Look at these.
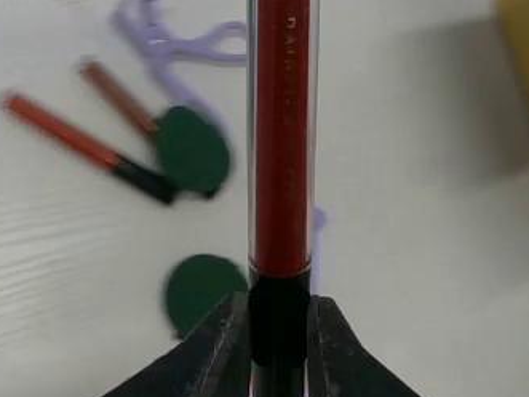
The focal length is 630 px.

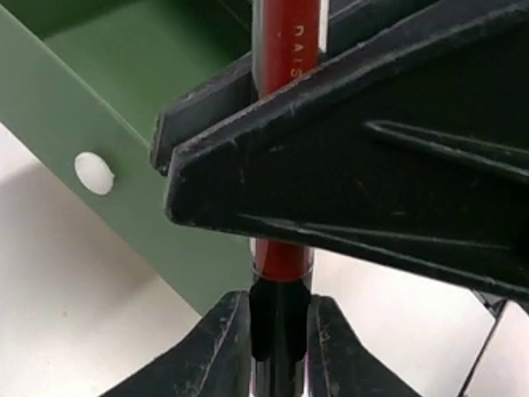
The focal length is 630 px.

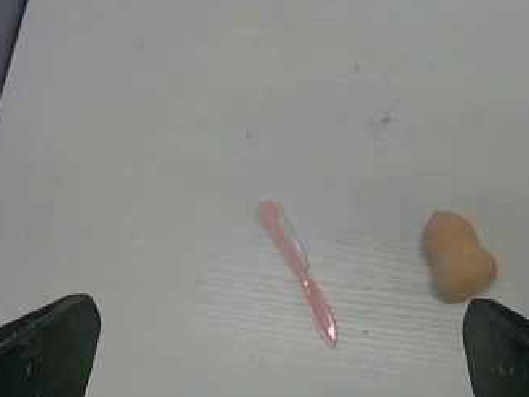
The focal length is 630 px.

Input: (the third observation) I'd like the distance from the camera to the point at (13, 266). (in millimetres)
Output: 441 mm or so.
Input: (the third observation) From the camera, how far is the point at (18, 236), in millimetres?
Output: That's 447 mm.
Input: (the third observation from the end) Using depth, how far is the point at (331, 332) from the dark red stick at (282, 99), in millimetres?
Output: Estimated: 43 mm.
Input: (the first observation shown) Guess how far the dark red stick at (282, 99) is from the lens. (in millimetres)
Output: It's 114 mm away.
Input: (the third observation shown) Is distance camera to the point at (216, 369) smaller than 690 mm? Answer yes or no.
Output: Yes.
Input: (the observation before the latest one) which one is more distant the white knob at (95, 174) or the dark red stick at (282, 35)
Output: That would be the white knob.
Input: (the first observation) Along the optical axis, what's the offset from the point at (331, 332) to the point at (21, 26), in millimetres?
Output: The point at (21, 26) is 232 mm farther back.
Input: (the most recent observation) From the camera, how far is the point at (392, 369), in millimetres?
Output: Close to 377 mm.
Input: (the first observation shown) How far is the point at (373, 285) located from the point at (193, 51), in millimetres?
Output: It comes to 181 mm.
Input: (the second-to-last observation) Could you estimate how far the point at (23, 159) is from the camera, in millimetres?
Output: 484 mm or so.
